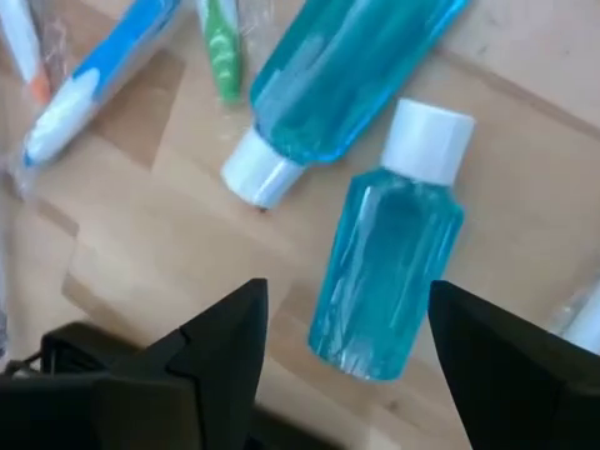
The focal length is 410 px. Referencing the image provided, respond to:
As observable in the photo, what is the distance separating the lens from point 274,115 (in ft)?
0.404

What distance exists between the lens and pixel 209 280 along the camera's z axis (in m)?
0.173

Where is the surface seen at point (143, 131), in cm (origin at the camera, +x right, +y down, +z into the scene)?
(-6.3, -3.7, 16.5)

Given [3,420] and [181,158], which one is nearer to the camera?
[3,420]

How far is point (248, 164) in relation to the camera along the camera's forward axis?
0.132 m

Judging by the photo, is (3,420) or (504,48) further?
(504,48)

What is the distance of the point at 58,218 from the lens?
19.4 cm

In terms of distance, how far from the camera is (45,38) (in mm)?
168

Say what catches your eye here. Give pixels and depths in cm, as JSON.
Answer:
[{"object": "teal bottle", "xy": [386, 270], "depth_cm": 12.0}]

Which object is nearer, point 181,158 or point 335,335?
point 335,335

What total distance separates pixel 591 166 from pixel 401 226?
0.058m

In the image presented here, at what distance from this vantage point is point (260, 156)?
5.12 inches

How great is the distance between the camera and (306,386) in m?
0.170

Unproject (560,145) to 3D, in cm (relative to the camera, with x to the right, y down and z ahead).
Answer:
(7.6, -2.3, 11.6)

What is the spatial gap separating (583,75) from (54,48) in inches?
7.53

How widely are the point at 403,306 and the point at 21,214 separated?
18.8 centimetres

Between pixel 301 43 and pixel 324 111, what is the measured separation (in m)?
0.021

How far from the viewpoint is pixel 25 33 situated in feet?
0.542
